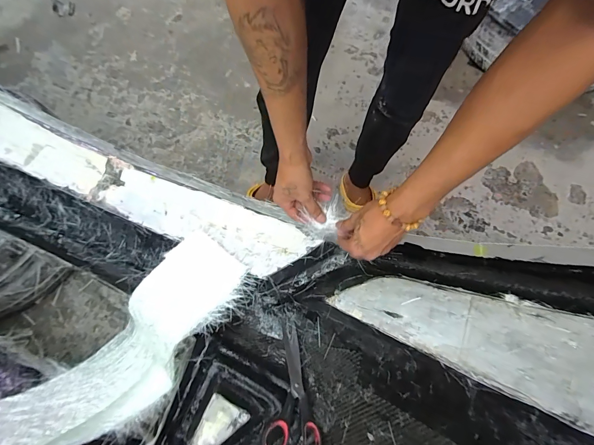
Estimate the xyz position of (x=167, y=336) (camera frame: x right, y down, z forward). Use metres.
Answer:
(-0.213, 0.189, 0.524)

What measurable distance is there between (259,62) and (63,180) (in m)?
0.521

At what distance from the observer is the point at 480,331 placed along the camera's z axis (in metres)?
0.369

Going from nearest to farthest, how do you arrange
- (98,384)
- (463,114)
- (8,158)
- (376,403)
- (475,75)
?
(463,114) < (376,403) < (98,384) < (8,158) < (475,75)

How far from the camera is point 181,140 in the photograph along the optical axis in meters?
1.095

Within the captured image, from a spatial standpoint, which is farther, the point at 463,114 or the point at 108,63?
the point at 108,63

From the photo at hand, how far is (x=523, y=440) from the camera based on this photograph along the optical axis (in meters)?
0.319

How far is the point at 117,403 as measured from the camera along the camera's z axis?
53.1 cm

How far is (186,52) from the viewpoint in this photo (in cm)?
129.4

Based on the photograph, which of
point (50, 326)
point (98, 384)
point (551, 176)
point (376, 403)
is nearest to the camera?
point (376, 403)

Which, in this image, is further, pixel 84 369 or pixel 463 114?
pixel 84 369

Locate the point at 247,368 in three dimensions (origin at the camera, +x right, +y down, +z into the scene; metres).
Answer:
(-0.084, 0.244, 0.529)

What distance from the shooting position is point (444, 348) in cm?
37.9

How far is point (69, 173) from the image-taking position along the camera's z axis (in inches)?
26.21

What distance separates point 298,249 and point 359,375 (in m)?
0.219

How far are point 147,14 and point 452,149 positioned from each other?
151.9 centimetres

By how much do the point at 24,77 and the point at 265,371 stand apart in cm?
144.1

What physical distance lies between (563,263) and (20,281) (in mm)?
1069

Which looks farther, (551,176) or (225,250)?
(551,176)

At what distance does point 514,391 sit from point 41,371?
2.410 ft

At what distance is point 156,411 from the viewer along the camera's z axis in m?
0.549

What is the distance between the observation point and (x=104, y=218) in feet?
2.296

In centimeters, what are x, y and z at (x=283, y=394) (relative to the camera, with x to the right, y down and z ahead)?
(-2.1, 26.5, 48.3)
